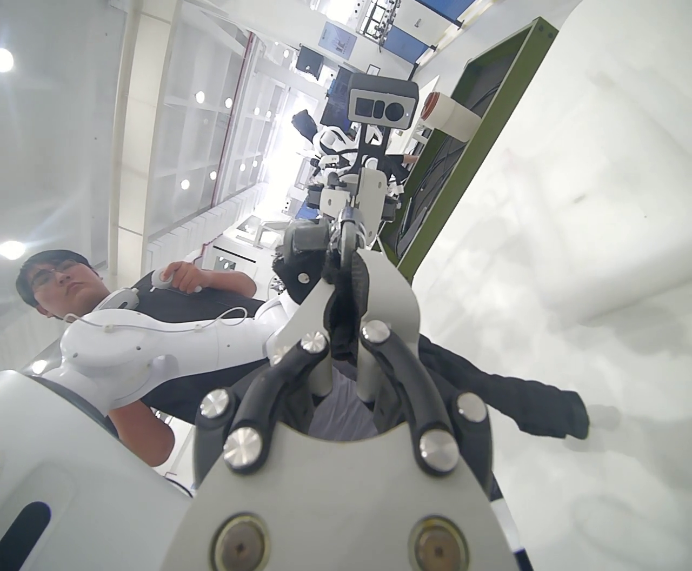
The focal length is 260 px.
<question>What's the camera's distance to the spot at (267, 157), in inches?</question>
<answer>Depth: 268.3 inches.</answer>
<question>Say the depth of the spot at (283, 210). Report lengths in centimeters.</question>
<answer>About 707.6 centimeters from the camera.</answer>
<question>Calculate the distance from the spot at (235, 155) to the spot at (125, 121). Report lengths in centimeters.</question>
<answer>It comes to 299.0 centimeters.</answer>
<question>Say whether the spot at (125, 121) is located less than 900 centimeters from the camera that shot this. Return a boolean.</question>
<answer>True</answer>
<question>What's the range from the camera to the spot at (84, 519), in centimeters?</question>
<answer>I'd estimate 18.6 centimeters.</answer>
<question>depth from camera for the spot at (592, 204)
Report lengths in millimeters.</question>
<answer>Its depth is about 249 millimeters.</answer>
